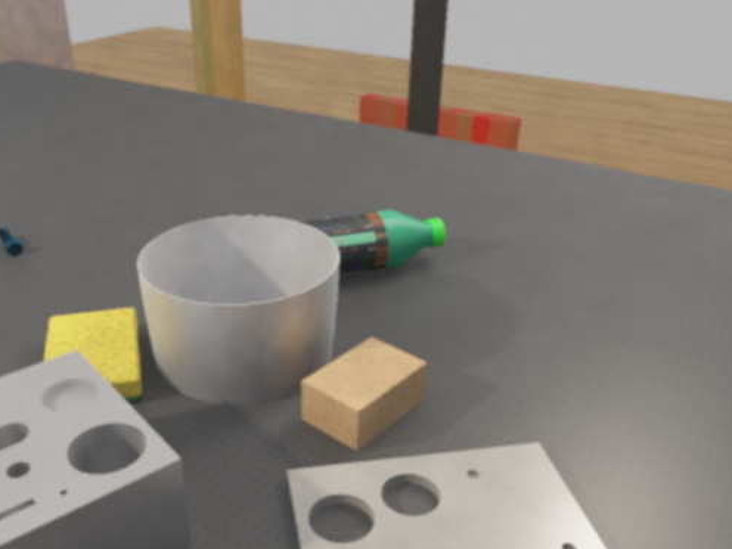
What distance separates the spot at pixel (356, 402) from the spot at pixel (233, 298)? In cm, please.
22.7
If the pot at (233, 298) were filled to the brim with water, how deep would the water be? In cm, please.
9.2
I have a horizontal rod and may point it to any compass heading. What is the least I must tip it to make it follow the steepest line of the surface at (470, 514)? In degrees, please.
0
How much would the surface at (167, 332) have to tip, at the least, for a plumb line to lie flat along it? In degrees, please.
3
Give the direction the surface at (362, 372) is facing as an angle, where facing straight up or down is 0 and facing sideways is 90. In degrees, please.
0
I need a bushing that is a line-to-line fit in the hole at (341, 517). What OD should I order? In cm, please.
4.3
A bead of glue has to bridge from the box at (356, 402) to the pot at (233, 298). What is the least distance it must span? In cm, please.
2.3
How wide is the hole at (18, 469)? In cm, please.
1.4
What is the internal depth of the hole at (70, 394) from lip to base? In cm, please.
0.5
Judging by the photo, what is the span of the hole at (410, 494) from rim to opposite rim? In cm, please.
4.0
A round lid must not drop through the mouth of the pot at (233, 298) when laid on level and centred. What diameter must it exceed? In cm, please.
16.3
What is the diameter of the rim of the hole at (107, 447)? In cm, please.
4.6
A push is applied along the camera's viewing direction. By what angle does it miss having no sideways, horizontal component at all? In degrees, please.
62
